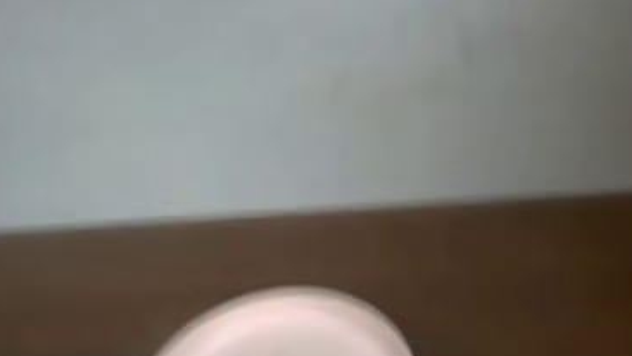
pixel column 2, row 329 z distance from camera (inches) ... 19
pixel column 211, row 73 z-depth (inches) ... 23
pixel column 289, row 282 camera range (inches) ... 21
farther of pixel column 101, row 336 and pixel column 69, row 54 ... pixel column 69, row 54
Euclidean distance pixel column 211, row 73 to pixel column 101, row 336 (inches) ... 11
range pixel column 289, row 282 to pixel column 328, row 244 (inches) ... 3
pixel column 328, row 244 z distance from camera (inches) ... 23
